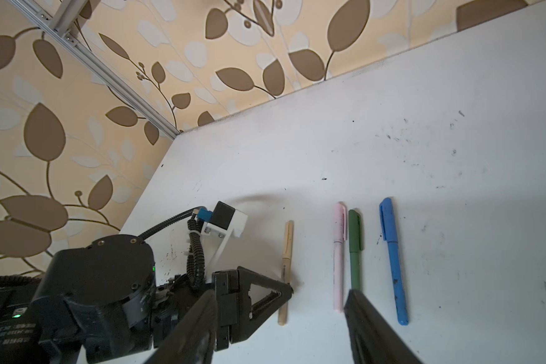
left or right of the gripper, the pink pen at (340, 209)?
Going by the photo, right.
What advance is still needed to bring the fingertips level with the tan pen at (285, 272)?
I'd say 16 cm.
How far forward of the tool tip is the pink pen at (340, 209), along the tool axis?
That'd be 20 cm.
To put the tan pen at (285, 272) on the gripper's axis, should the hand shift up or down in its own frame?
In the tool frame, the vertical direction toward the tan pen at (285, 272) is down.
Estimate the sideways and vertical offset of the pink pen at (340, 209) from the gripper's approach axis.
Shift 9 cm to the right and 9 cm down.
